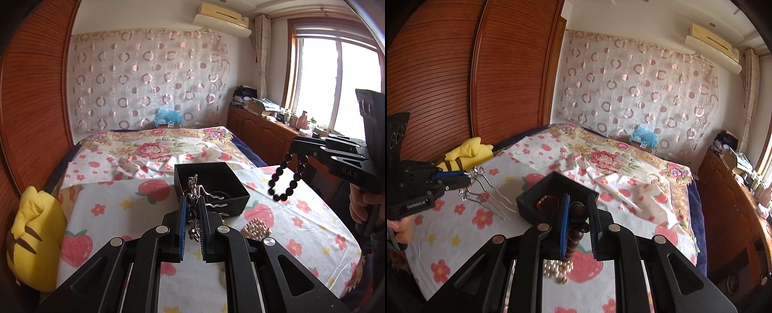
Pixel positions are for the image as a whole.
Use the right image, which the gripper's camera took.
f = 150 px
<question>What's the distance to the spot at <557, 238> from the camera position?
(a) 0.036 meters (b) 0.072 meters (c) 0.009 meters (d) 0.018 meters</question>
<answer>b</answer>
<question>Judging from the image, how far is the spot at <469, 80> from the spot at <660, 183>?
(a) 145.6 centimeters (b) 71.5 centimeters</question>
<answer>a</answer>
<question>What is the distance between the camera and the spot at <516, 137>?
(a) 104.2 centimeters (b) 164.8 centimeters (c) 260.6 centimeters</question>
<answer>a</answer>
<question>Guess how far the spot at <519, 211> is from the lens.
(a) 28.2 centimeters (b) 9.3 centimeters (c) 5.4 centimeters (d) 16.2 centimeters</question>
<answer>a</answer>
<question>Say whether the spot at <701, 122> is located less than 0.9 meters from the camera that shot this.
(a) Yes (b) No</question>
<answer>b</answer>
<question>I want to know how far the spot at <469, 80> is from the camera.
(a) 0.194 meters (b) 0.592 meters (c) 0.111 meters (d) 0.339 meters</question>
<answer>b</answer>
